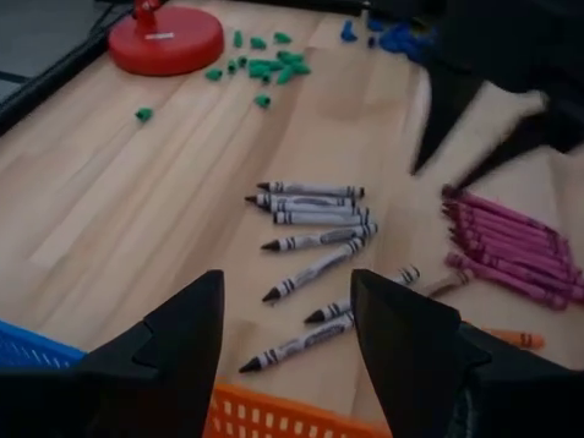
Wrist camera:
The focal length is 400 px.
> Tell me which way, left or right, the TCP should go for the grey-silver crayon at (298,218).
Right.
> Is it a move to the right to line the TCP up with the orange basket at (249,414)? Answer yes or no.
No.
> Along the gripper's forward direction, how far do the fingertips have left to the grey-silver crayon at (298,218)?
20.7 cm.
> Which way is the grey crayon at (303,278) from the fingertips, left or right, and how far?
2.1 cm right.
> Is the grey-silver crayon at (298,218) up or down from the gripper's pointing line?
Down.
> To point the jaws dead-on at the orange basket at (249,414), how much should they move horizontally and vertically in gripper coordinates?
1.5 cm left, then 9.7 cm down.
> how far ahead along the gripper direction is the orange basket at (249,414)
5.1 cm.
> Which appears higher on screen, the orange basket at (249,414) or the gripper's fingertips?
The gripper's fingertips.
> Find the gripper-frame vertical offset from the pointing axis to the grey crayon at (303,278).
8.1 cm down.
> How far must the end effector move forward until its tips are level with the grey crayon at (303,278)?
15.8 cm.
